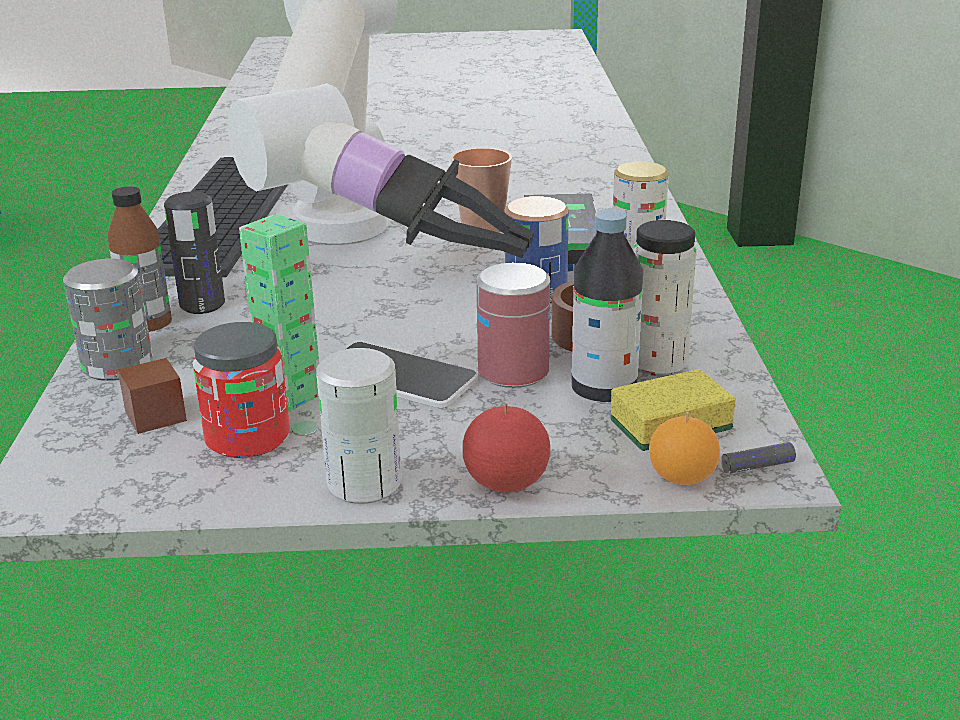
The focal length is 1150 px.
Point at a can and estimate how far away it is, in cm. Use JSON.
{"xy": [194, 252], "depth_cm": 130.3}
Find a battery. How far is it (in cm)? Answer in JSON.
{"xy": [758, 457], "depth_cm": 102.7}
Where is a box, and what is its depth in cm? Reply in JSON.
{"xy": [284, 297], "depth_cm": 108.9}
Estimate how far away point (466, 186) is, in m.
1.225
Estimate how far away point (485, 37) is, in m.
2.599
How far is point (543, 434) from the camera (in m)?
0.991
